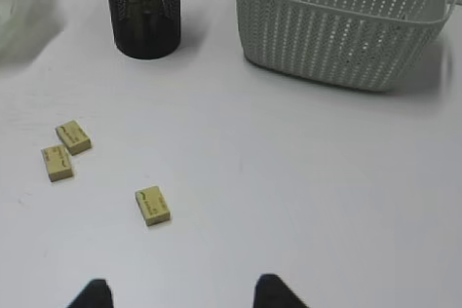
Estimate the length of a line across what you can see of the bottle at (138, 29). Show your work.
Actual size ~ 7.1 cm
Edge pixels: (113, 29), (179, 29)
Size in pixels = 179 - 113 = 66 px
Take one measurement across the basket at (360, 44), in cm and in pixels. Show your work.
Actual size ~ 17.2 cm
Edge pixels: (242, 45), (425, 45)
Size in pixels = 425 - 242 = 183 px
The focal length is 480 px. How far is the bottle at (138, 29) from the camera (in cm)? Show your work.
Depth = focal length * actual size / size in pixels = 480 * 7.1 / 66 = 51.6 cm
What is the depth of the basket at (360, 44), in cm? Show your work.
Depth = focal length * actual size / size in pixels = 480 * 17.2 / 183 = 45.1 cm
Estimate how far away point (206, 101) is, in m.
0.483
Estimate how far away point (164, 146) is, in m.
0.446
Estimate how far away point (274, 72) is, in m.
0.510
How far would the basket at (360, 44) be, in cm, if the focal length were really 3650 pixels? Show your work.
Depth = focal length * actual size / size in pixels = 3650 * 17.2 / 183 = 343.1 cm
